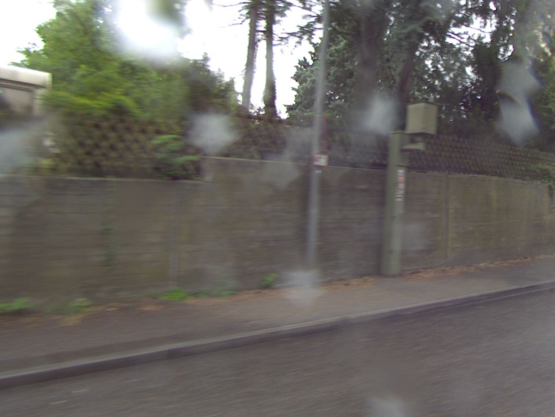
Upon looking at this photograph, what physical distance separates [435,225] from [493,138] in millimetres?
5212

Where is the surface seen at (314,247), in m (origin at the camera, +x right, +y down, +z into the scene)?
(0.66, 0.64, 8.73)

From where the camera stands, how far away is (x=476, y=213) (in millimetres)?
11340

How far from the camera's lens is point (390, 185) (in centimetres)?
920

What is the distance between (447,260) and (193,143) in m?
6.14

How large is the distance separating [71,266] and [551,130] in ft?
48.8

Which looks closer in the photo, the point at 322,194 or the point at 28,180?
the point at 28,180

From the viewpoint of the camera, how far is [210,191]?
7.73 m

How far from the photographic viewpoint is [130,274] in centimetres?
711

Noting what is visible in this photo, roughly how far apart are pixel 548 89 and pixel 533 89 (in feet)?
4.23

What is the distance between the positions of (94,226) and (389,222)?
495 cm

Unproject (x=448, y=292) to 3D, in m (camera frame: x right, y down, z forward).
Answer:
(2.67, 1.26, 7.58)

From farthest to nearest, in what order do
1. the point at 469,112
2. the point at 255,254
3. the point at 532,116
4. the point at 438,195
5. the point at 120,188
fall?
the point at 532,116
the point at 469,112
the point at 438,195
the point at 255,254
the point at 120,188

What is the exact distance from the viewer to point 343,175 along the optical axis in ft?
29.6

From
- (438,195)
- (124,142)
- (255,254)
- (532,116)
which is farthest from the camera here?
(532,116)

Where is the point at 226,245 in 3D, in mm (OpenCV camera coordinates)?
(-730, 536, 7845)

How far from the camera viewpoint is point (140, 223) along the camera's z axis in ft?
23.6

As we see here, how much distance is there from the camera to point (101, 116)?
698 centimetres

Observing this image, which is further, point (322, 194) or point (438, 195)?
point (438, 195)

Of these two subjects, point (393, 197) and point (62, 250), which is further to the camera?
point (393, 197)

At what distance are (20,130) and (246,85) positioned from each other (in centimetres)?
511

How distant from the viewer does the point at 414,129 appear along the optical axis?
8.77 meters

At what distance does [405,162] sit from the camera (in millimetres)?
10080
